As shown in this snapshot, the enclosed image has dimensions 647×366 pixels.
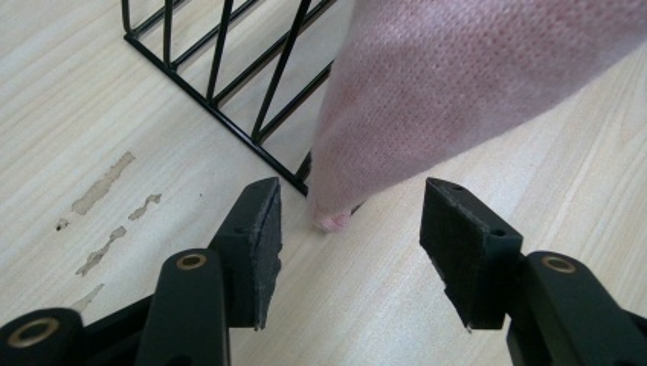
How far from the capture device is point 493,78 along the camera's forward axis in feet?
0.205

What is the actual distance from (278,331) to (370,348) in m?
0.047

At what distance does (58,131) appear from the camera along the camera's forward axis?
173 millimetres

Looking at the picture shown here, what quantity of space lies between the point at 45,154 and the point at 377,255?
182 millimetres

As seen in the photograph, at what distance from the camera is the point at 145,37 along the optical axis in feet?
0.629

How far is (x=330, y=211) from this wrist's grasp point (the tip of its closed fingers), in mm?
18

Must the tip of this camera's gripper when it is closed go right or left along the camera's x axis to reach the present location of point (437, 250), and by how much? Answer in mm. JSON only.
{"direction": "right", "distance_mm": 22}

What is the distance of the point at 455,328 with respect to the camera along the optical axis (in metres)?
0.173

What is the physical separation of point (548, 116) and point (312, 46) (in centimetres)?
15.8

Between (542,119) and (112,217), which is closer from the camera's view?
(112,217)

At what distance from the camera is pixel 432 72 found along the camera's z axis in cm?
6.7

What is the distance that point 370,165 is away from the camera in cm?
9.2

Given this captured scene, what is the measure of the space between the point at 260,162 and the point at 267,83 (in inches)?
1.94

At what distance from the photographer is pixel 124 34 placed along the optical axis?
190 mm

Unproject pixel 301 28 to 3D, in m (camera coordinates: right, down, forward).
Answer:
(-0.013, -0.096, 0.205)

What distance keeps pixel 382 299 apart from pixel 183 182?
4.77 inches

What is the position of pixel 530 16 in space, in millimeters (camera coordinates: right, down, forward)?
(34, -27, 54)

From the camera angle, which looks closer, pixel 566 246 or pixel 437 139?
pixel 437 139

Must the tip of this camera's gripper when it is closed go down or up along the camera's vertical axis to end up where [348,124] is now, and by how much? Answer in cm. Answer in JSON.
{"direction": "up", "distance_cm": 2.2}

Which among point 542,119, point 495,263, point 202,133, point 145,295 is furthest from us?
point 542,119

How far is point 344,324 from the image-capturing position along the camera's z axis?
16.7cm

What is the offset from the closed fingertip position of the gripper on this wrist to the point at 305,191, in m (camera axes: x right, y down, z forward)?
(-0.019, -0.002, 0.065)

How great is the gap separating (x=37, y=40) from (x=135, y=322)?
202 millimetres

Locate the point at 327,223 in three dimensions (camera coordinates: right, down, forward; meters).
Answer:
(0.003, 0.020, 0.160)

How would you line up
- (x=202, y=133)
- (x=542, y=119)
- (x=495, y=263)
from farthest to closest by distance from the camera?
1. (x=542, y=119)
2. (x=202, y=133)
3. (x=495, y=263)

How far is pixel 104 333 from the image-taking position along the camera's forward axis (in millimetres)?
60

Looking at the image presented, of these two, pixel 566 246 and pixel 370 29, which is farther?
pixel 566 246
